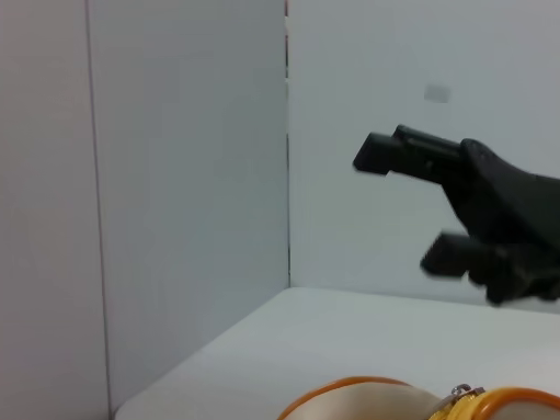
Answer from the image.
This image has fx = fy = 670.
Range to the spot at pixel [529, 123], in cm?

78.5 cm

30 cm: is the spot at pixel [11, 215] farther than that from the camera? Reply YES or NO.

YES

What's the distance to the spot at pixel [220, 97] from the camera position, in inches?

28.1 in

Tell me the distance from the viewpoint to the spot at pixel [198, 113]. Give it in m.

0.672 m

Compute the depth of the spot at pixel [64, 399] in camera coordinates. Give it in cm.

50.4 cm

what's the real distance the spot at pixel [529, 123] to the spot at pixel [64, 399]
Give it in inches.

23.0 in

